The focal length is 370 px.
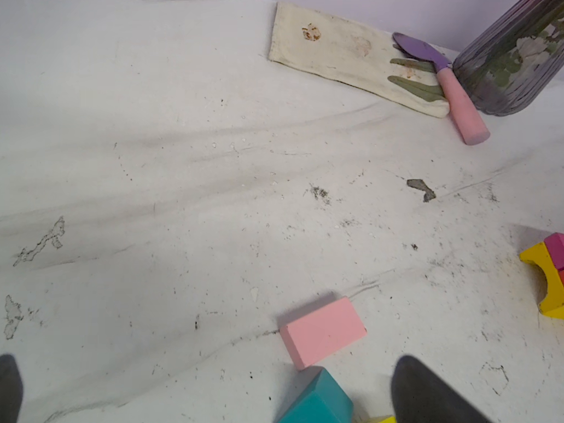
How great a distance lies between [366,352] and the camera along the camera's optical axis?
1.051ft

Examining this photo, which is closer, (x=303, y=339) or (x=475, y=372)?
(x=303, y=339)

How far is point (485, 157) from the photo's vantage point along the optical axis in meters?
0.498

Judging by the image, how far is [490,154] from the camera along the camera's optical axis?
0.504m

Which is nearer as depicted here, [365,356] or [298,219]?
[365,356]

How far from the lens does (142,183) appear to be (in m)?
0.316

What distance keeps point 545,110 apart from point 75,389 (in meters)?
0.666

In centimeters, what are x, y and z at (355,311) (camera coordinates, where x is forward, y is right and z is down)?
(31.6, 5.3, 7.1)

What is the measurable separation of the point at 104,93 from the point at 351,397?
1.094 feet

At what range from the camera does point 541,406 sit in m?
0.356

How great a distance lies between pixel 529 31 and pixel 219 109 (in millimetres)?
370

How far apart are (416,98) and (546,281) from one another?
0.748 ft

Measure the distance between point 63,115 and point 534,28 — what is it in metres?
0.528

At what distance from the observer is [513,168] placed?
0.504 m

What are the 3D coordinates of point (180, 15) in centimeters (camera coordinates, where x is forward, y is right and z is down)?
(44.3, -13.2, -23.9)

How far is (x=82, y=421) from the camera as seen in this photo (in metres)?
0.227

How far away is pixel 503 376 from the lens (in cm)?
35.6

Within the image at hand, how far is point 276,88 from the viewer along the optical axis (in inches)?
17.12

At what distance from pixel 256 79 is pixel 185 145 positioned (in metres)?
0.134

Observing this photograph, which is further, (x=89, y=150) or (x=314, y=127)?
(x=314, y=127)

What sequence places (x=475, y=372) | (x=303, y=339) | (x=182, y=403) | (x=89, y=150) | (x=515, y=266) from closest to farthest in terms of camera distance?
1. (x=182, y=403)
2. (x=303, y=339)
3. (x=89, y=150)
4. (x=475, y=372)
5. (x=515, y=266)

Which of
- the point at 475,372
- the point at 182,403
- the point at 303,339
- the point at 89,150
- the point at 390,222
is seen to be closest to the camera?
the point at 182,403

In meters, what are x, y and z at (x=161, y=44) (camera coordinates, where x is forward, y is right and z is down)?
(0.407, -0.145, -0.187)
